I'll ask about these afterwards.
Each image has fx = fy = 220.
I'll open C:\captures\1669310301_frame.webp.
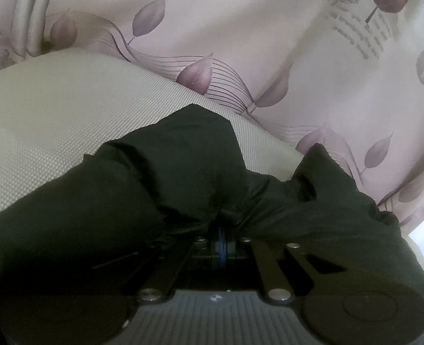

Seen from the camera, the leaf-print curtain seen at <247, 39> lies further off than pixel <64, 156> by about 14.8 centimeters.
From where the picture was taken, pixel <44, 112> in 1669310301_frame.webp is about 17.2 centimeters away.
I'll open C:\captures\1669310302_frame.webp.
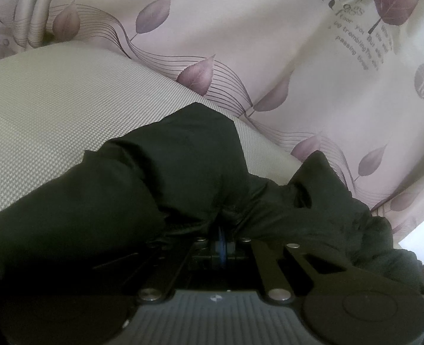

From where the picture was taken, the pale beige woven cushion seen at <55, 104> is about 17.7 centimeters away.
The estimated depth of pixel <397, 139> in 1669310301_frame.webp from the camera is 34.6 centimeters.
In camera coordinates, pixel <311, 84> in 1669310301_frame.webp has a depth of 30.9 centimeters.
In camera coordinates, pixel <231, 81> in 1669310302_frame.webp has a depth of 34.8 centimeters.
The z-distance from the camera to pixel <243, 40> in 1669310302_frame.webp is 30.4 centimeters.
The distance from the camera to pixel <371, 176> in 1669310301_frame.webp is 41.8 centimeters.
